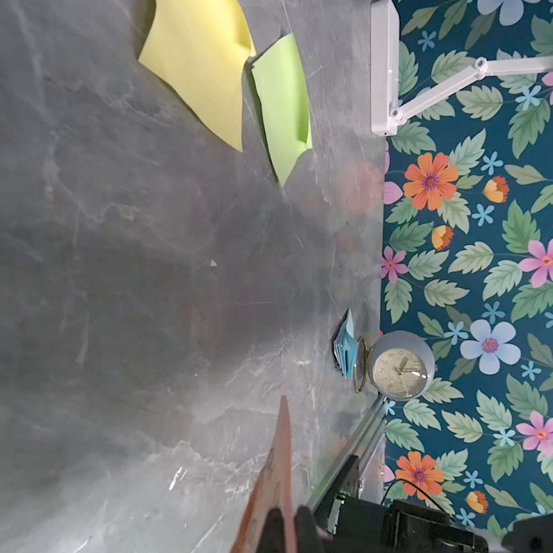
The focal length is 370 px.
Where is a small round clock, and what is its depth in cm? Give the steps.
Pixel: (400, 360)
Endpoints: (377, 340), (425, 389)
Apparent span = sqrt((425 - 377)^2 + (389 - 340)^2) = 69 px
True span: about 8.7 cm
Depth = focal length * true span / apparent span = 370 * 8.7 / 69 = 46.7 cm
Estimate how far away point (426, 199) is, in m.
0.634
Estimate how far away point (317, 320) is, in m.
0.370
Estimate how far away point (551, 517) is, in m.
0.107
